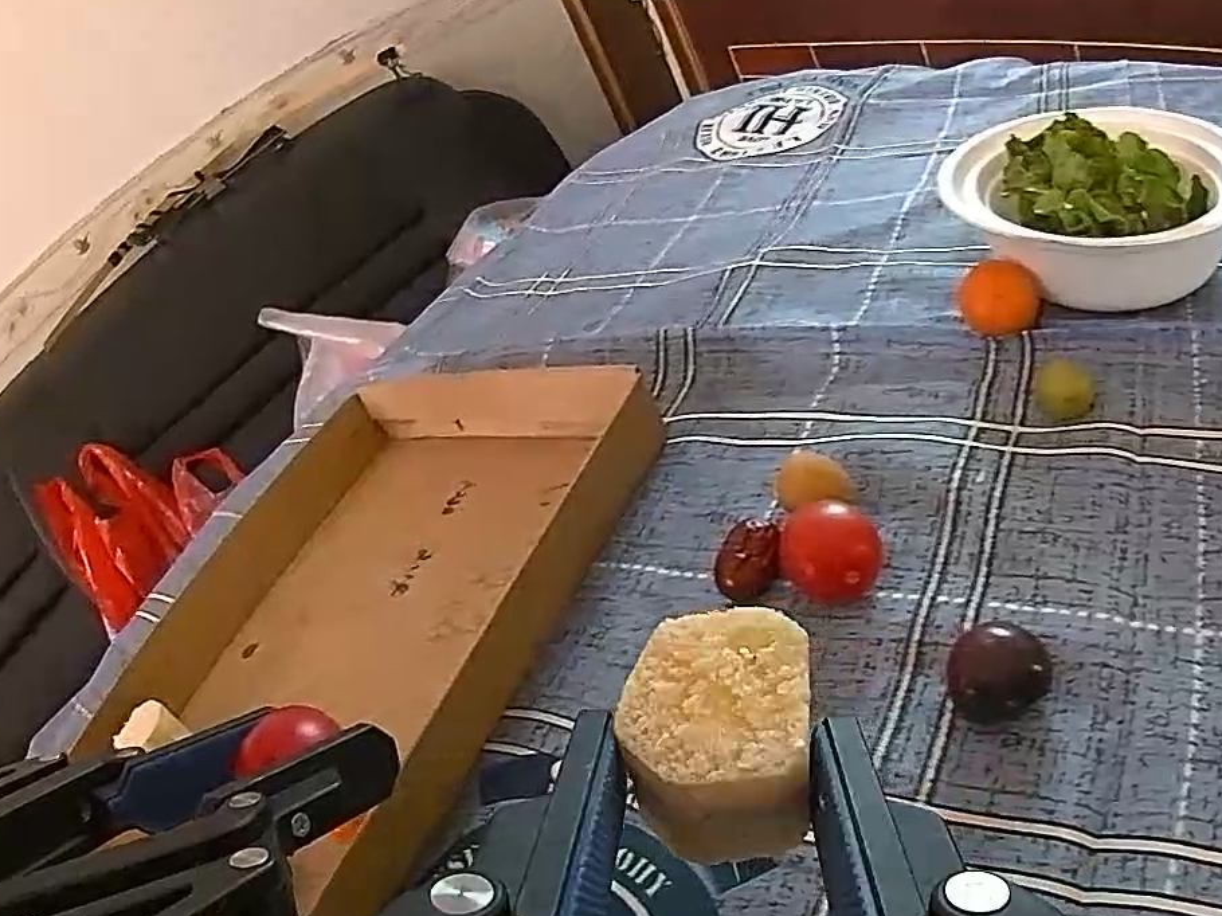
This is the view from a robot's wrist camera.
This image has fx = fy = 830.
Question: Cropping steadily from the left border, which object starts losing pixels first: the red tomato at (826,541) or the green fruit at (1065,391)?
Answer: the red tomato

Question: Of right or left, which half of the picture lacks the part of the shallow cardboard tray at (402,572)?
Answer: right

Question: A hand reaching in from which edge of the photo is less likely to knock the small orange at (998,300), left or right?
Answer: left

